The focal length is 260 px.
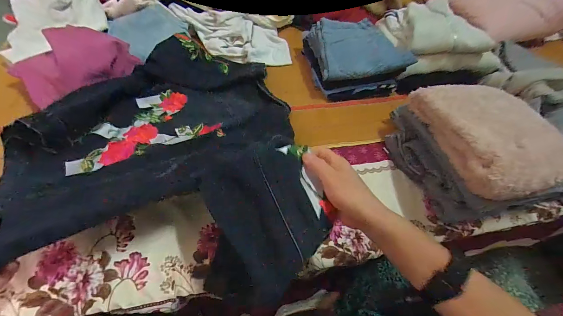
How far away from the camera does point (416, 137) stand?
0.573m

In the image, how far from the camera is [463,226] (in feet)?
1.699

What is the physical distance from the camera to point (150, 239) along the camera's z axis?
443 millimetres

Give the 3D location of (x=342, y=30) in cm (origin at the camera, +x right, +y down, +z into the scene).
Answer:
(18.3, -38.4, 77.8)

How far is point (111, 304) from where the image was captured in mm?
382

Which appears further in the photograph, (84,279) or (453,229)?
(453,229)

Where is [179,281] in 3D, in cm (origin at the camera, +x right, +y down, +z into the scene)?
(-16.1, 19.6, 40.7)

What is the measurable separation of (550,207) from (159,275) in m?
0.800

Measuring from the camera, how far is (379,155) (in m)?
0.594

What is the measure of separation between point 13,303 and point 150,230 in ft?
0.620

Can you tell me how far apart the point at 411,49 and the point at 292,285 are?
0.669 m

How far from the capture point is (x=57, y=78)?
21.87 inches

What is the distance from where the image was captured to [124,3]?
77.2 cm

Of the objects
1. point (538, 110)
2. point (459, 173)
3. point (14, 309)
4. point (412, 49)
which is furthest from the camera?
point (412, 49)

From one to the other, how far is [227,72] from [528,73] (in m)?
0.719

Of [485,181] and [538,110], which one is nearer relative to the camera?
[485,181]

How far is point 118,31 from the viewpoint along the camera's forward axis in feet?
2.439

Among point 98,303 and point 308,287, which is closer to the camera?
point 98,303

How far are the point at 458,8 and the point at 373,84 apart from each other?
69.1 centimetres

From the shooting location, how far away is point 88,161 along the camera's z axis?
0.484 m

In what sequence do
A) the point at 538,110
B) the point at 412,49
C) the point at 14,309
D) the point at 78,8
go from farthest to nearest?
1. the point at 78,8
2. the point at 412,49
3. the point at 538,110
4. the point at 14,309

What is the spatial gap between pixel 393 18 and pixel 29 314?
1083mm

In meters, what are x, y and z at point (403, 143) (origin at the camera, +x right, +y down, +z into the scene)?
(0.285, -0.033, 0.600)
